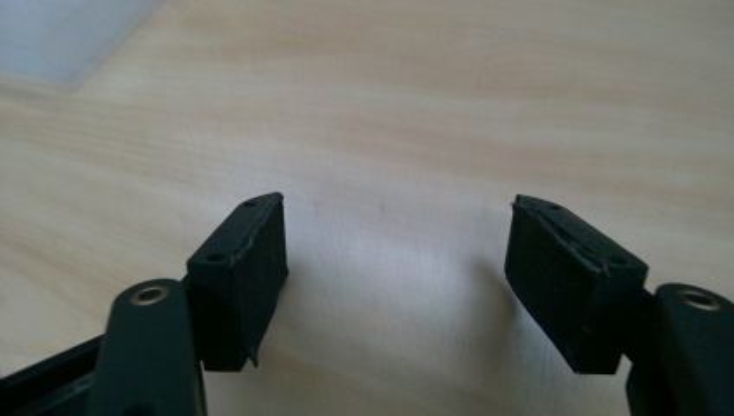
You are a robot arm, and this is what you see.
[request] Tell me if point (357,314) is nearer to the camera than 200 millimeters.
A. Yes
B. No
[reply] A
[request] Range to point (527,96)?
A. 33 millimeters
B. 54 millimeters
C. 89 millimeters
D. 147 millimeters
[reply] D
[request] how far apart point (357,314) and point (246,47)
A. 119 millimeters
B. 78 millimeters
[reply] A
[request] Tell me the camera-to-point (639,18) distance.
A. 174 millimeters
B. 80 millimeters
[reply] A
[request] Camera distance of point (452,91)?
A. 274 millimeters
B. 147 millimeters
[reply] B
